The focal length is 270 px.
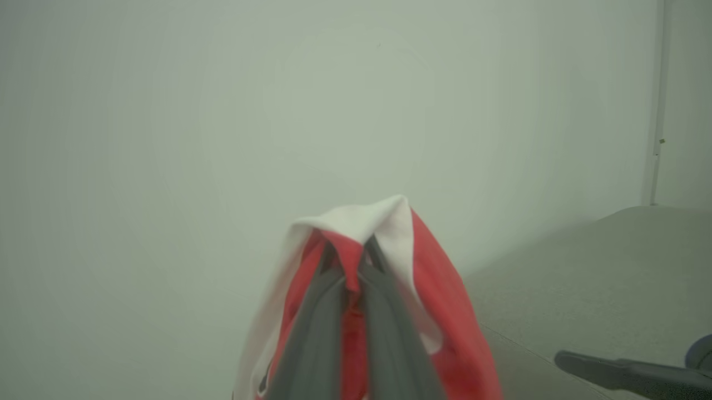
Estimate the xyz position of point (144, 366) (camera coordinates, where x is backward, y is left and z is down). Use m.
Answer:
(-0.503, 0.413, 0.302)

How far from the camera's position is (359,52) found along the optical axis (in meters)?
0.57

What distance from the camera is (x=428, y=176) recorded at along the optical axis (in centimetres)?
71.4

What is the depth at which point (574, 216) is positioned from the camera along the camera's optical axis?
1.09 m

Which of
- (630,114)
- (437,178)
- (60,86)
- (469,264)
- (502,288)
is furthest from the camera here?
(630,114)

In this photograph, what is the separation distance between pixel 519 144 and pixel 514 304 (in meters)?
0.52

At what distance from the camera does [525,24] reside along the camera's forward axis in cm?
74.6

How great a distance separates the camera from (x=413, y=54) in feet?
2.03

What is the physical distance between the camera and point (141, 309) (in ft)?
1.59

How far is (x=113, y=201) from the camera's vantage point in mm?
436

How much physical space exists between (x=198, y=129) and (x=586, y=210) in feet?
4.68

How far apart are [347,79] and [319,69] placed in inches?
2.50

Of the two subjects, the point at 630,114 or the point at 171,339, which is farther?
the point at 630,114

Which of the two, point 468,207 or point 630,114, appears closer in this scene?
point 468,207

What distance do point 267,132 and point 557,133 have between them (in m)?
0.95

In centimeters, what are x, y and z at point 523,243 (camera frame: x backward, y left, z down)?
(-96.1, -59.5, 11.4)

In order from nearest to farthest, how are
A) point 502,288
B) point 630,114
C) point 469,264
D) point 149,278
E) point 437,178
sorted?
point 149,278 → point 502,288 → point 437,178 → point 469,264 → point 630,114

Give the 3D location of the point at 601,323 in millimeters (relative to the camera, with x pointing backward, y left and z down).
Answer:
(-447, -419, 193)

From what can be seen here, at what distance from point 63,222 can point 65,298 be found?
133 mm

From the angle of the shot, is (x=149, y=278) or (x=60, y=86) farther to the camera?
(x=149, y=278)

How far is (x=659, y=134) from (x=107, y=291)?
1955 millimetres

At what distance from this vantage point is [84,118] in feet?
1.31

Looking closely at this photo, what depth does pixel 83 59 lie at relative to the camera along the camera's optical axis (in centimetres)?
38.4
